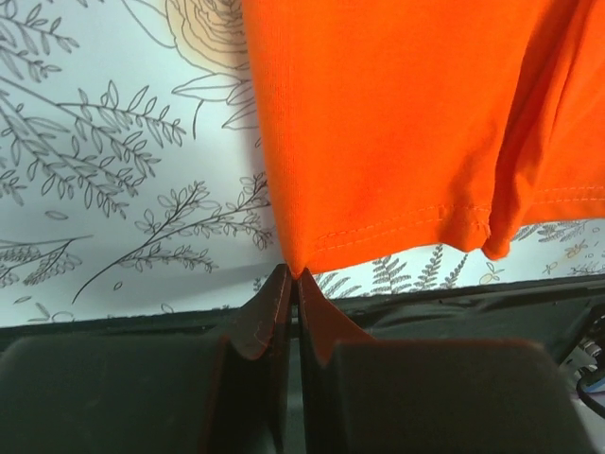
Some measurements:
distance from camera to the spot at column 492, row 160 (cm): 14.4
the spot at column 407, row 344 distance from viewpoint (cm): 3.4
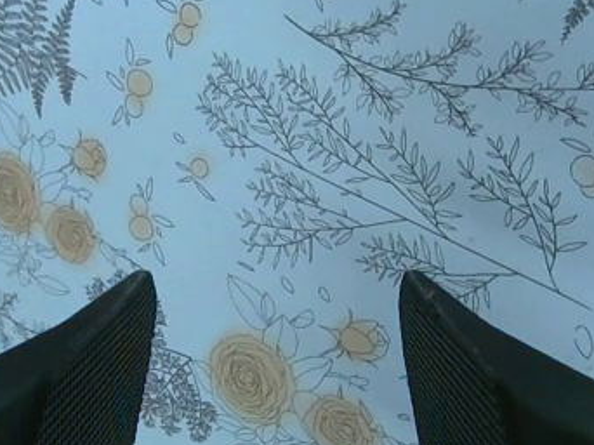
distance from camera to the spot at column 217, row 139 (cm): 26.1
the spot at column 360, row 214 distance from viewpoint (cm): 24.2
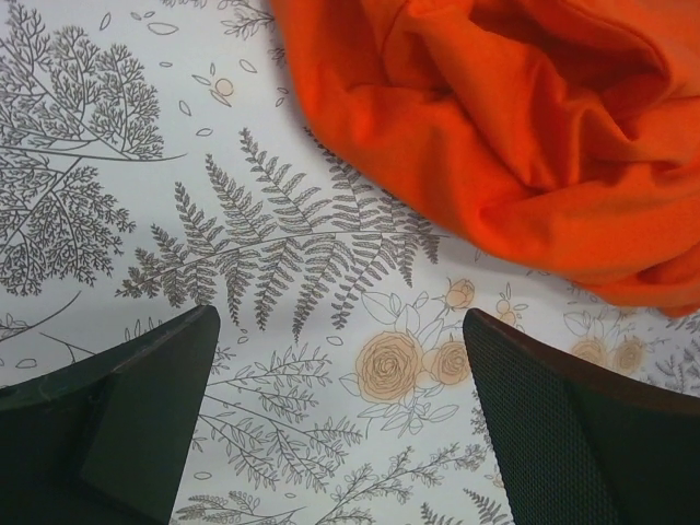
distance from camera to the spot at column 341, row 97 (cm): 18.4
the spot at column 363, row 149 distance from viewpoint (cm): 18.8
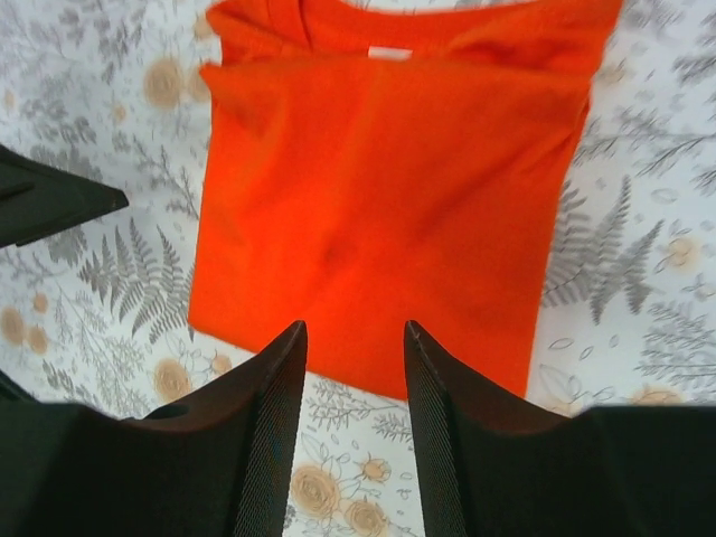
distance from camera to the spot at column 399, row 66 (cm): 23.2
the spot at column 111, row 26 distance from viewpoint (cm): 34.8
